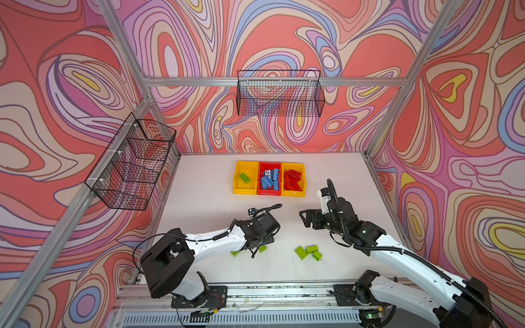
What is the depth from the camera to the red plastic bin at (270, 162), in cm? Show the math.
True size ≈ 11.9 cm
Edges: (259, 162), (281, 163)
Size in pixels = sqrt((281 - 259)^2 + (163 - 162)^2) = 22 px
Focal length ≈ 200 px
Depth = focal length * true size / size in pixels = 200 * 11.9 / 22 = 108.2 cm
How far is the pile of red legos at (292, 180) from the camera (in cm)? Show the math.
True size ≈ 11.8 cm
Edges: (292, 169), (292, 190)
Size in pixels = 190 - 169 = 21 px
Depth = focal length * true size / size in pixels = 200 * 11.8 / 21 = 112.4 cm
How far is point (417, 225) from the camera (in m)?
0.88
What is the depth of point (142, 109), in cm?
89.7
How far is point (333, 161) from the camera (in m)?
1.26
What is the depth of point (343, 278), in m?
0.80
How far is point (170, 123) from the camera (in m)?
1.12
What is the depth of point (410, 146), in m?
0.93
